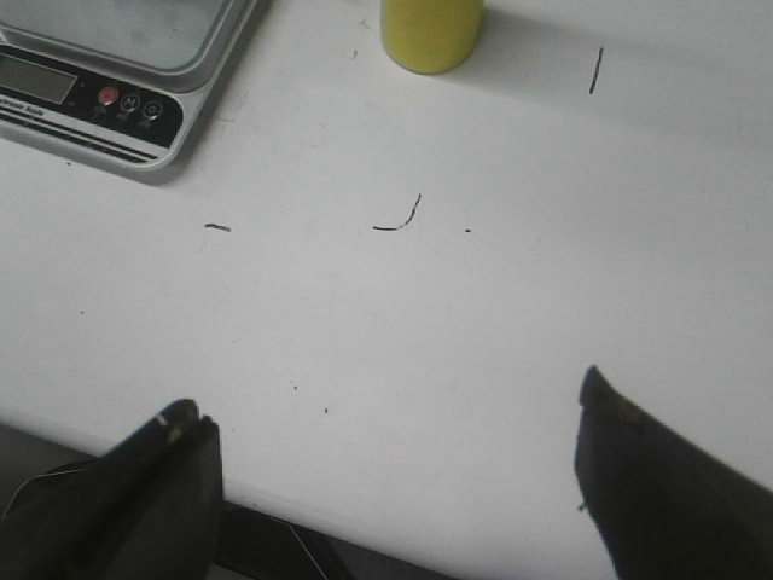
Input: What is the distance that the fingertips are from the bottle?
Output: The gap from the gripper tips to the bottle is around 30.6 cm.
Input: How far off is the scale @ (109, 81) from whoever took this picture?
Output: The scale lies at roughly 36.0 cm from the camera.
Input: According to the camera on the gripper, do we move up or down to point at the scale?
Output: To be aimed dead at the scale, I should move in my camera view up.
Input: Which way to the scale from the tool tip, left or right?
Output: Relative to my fingers, the scale is on my left.
